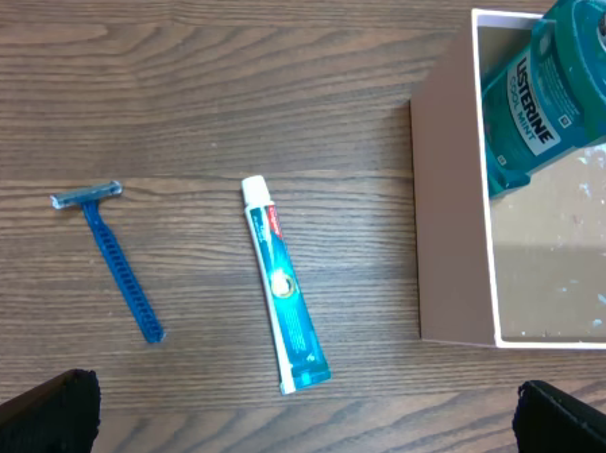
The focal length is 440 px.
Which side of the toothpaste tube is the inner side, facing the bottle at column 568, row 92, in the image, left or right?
right

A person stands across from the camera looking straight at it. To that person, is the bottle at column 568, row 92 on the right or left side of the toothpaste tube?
left

